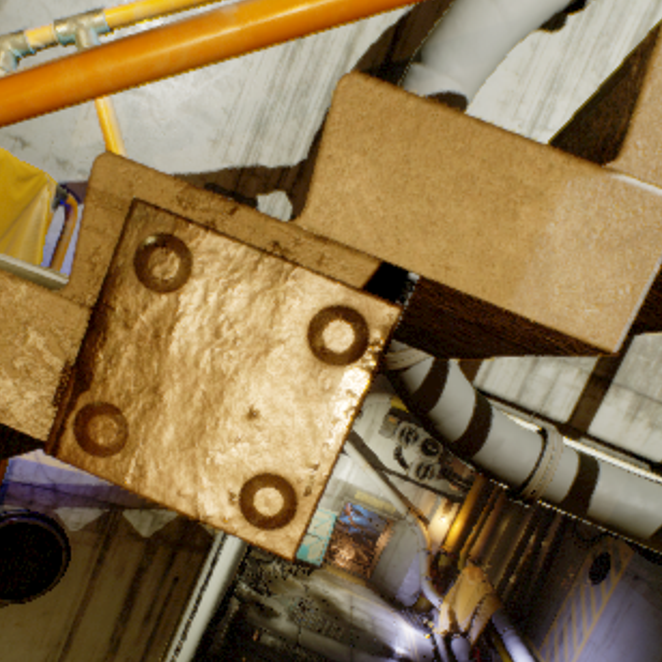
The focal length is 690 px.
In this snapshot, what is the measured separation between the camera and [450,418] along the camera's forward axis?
17.7 feet

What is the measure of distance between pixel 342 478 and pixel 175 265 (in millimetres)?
23186

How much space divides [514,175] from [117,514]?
17.3 feet

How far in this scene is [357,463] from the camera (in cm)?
2340

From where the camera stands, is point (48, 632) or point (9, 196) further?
point (48, 632)

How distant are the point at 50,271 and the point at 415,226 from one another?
1043 millimetres

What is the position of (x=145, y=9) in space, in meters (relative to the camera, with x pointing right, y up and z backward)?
(-0.77, 1.27, -2.98)

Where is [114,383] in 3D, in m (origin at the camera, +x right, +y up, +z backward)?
(-0.35, -0.09, -1.07)

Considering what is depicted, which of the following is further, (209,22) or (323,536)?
(323,536)

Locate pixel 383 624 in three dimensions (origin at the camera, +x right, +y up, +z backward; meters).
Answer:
(1.63, -9.15, -20.43)

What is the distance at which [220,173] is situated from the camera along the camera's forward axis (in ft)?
18.3

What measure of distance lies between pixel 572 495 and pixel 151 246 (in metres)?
5.05

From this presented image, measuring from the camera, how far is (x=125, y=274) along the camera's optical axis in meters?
1.08

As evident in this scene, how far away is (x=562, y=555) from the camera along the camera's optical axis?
19.2 m

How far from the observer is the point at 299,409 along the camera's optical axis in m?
1.07

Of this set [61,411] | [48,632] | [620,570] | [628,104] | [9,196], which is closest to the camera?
[61,411]

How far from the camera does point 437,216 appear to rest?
1.11m

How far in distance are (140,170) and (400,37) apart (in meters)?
5.54

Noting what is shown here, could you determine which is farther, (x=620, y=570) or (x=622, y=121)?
(x=620, y=570)

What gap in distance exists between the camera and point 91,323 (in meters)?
1.08

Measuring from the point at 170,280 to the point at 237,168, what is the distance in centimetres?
474

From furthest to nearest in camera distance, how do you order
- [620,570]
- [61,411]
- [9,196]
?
[620,570] → [9,196] → [61,411]

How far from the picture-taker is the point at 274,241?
1117 mm
